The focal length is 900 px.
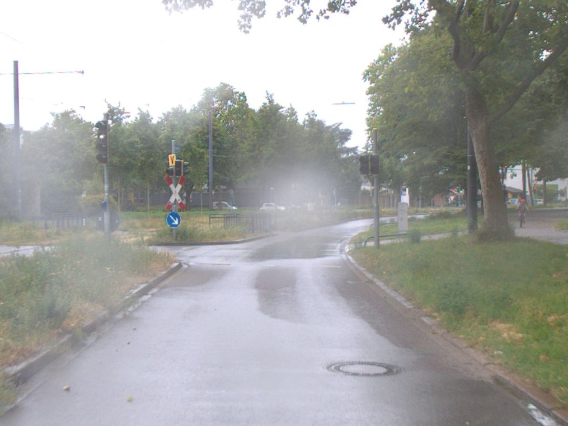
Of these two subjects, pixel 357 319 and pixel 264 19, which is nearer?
pixel 357 319

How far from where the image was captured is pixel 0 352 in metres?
8.20

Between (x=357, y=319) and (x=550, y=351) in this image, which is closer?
(x=550, y=351)

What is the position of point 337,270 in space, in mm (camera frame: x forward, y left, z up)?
(21670, -1287, -1322)

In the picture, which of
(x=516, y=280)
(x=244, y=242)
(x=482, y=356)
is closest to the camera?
(x=482, y=356)

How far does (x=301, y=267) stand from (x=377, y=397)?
1491cm

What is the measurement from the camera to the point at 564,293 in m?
12.8

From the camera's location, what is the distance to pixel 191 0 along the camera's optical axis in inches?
763

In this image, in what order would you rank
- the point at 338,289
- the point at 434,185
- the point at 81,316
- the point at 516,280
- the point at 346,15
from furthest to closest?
the point at 434,185 → the point at 346,15 → the point at 338,289 → the point at 516,280 → the point at 81,316

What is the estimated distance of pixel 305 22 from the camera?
23235 millimetres

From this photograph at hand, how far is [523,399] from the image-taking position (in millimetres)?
7553

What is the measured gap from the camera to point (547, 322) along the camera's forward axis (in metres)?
10.4

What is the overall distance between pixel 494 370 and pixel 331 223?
52.7 m

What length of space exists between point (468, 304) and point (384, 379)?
5043mm

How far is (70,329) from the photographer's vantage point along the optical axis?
996 centimetres

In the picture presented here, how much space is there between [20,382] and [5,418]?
72 cm

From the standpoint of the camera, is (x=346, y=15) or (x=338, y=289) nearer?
(x=338, y=289)

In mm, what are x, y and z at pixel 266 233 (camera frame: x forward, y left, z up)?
(44673, 875, -934)

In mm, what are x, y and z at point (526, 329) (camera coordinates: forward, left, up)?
(10035, -2688, -1234)

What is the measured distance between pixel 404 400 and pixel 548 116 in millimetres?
47399

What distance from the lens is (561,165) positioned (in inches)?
2087

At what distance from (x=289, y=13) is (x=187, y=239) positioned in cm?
1293

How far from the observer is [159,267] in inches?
774
